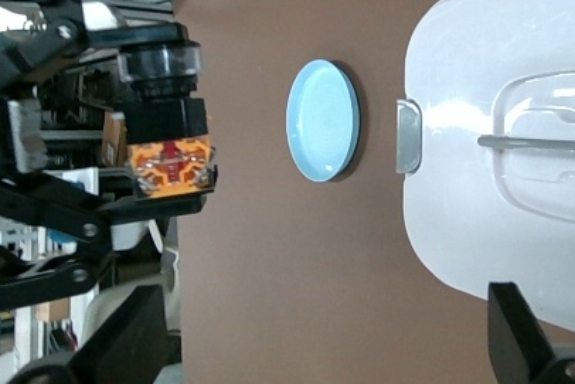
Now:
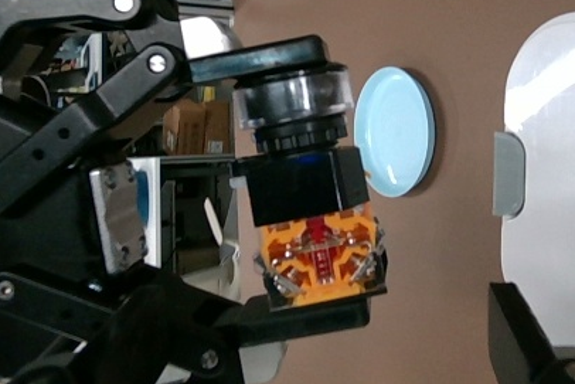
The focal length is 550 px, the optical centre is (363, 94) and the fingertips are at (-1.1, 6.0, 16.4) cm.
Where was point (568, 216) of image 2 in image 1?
[455, 165]
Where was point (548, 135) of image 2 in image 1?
[439, 97]
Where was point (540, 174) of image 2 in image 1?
[432, 132]
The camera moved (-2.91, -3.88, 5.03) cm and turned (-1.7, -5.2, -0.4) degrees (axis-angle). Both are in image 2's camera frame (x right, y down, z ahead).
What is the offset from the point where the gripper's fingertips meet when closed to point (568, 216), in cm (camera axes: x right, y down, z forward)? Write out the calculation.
In image 1: (455, 165)
Lens distortion: small
Corrected for the turn = (455, 165) rotated by (1.7, 5.2, 0.4) degrees = (506, 151)
Shift in y = 151 - 216 = -65 px
Pixels from centre = 151 - 94 = 57 px
Depth = (focal length · move down - pixels from centre · move ahead) / shift = (550 · (-3.88) - 57 · 5.03) / (-65) = (-2134 - 286.71) / (-65) = -2420.71 / (-65) = 37.2 cm
Right of the camera = (x - centre x) · depth / focal length = (568 - 363) · 37.2 / 550 = 13.9 cm
Down from the camera = (y - centre y) · depth / focal length = (216 - 94) · 37.2 / 550 = 8.3 cm
From the fingertips = (right, down, depth) - fingertips = (13.9, 8.3, 37.2) - (-1.1, 6.0, 16.4) = (15.0, 2.3, 20.8) cm
Between the fingers? no
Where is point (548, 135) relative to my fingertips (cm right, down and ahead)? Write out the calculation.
In image 1: (439, 97)
Lens distortion: small
Corrected for the turn = (439, 97) rotated by (1.7, 5.2, 0.4) degrees = (491, 81)
Shift in x = 491 - 548 = -57 px
Pixels from centre = 491 - 363 = 128 px
Depth = (focal length · move right - pixels from centre · move ahead) / shift = (550 · (-2.91) - 128 · 5.03) / (-57) = (-1600.5 - 643.84) / (-57) = -2244.34 / (-57) = 39.4 cm
Right of the camera = (x - centre x) · depth / focal length = (548 - 363) · 39.4 / 550 = 13.3 cm
Down from the camera = (y - centre y) · depth / focal length = (135 - 94) · 39.4 / 550 = 2.9 cm
From the fingertips = (right, down, depth) - fingertips = (13.3, 2.9, 39.4) - (-1.1, 6.0, 16.4) = (14.4, -3.1, 23.0) cm
Between the fingers? no
